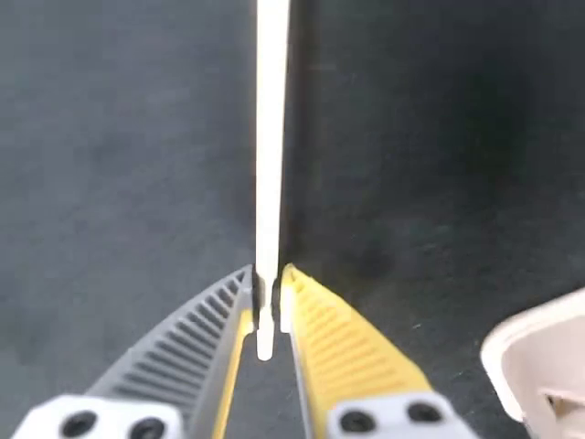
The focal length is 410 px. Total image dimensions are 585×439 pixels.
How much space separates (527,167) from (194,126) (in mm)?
87

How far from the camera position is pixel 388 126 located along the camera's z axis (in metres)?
0.101

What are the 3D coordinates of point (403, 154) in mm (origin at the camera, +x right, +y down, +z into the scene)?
(31, -15, 105)

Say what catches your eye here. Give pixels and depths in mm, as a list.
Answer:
- single straight chopstick [271, 137]: 102 mm

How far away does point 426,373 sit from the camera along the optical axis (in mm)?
159

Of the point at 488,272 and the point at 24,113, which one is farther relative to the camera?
the point at 488,272

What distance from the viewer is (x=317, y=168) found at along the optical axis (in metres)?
0.106

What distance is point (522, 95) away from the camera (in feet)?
0.323

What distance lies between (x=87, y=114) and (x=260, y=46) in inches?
1.68

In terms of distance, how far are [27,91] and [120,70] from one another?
2.1 centimetres

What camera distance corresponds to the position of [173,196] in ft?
0.360

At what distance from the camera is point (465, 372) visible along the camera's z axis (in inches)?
6.22

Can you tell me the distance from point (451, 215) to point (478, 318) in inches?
1.85

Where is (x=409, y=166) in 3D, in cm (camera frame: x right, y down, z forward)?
(3.3, -1.2, 10.7)

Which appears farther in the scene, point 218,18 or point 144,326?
point 144,326

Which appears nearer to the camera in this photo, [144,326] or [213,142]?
[213,142]

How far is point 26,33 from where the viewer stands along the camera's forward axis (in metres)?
0.085

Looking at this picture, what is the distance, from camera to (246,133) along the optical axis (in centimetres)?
10.2
